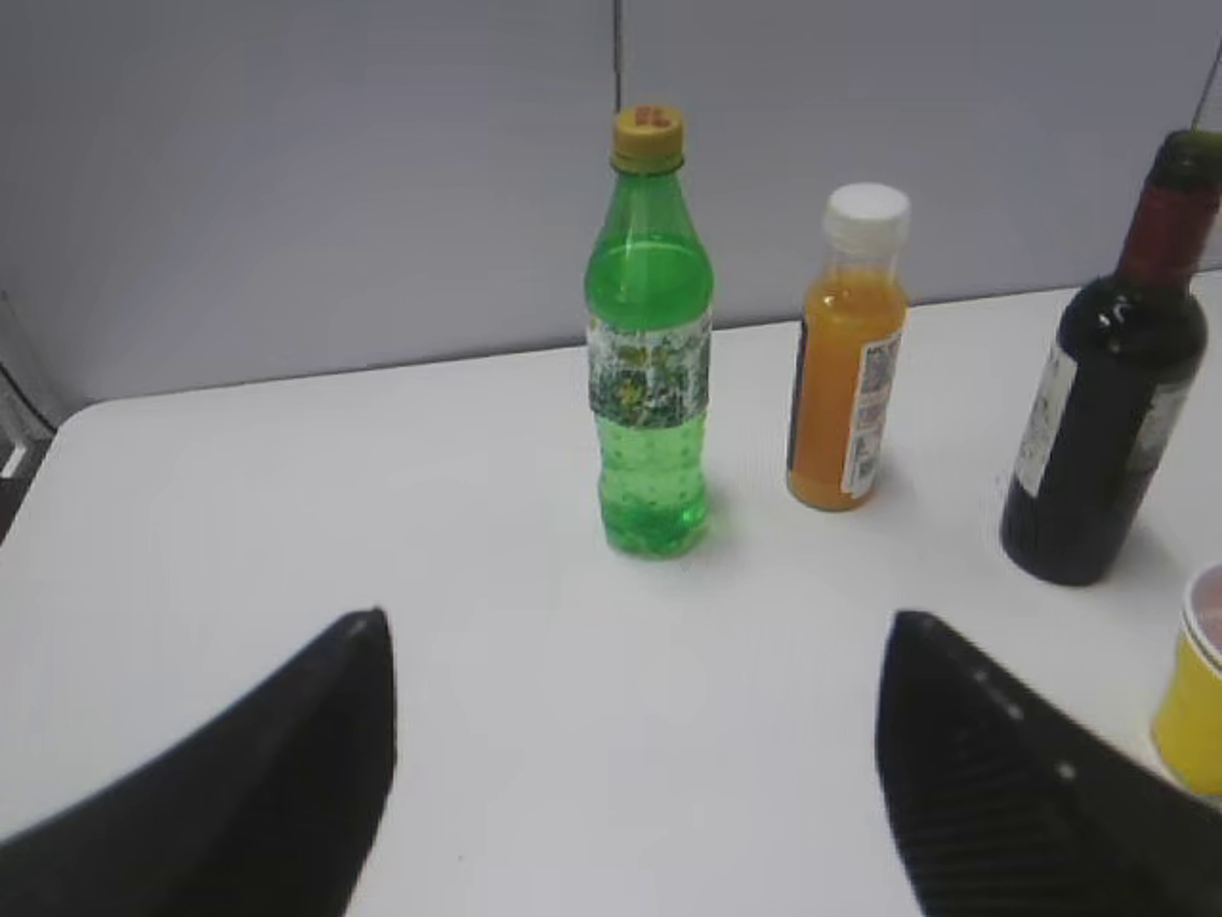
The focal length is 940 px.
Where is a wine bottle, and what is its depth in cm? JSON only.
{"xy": [1131, 335], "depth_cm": 37.9}
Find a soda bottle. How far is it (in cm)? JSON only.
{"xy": [652, 272], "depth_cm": 38.3}
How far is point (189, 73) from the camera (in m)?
0.515
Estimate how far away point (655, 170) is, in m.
0.368
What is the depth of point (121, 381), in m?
0.628
